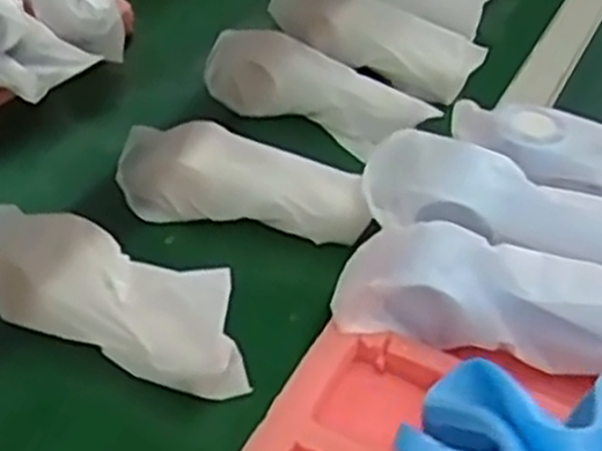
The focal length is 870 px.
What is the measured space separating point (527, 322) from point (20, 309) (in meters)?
0.303

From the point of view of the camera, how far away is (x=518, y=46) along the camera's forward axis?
1.013 meters

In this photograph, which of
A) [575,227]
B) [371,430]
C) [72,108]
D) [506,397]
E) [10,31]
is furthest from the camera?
[72,108]

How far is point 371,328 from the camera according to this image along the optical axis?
527mm

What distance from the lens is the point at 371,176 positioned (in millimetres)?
580

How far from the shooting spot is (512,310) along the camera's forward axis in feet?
1.659

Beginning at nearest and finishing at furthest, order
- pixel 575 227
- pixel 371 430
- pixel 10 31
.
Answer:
pixel 371 430, pixel 575 227, pixel 10 31

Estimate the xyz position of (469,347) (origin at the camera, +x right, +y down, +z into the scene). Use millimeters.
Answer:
(98, 71, 524)

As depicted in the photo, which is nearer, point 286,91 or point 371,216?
point 371,216

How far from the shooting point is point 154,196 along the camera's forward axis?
0.620 m

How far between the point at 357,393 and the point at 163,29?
2.072ft

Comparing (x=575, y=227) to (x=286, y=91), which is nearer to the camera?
(x=575, y=227)

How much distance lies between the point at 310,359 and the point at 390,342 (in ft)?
0.164

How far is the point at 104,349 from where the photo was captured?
0.518m

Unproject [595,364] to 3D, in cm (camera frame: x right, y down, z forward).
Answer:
(16.6, 7.8, 50.9)

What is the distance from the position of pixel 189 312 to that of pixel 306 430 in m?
0.093

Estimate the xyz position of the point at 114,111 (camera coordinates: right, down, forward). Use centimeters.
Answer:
(-17.4, -10.6, 79.8)

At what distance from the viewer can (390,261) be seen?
0.532 m

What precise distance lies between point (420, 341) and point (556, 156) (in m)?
0.180

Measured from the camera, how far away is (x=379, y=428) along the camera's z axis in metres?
0.493

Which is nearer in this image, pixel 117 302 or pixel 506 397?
pixel 506 397

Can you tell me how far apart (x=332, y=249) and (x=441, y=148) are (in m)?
0.106

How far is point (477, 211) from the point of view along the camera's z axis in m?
0.555
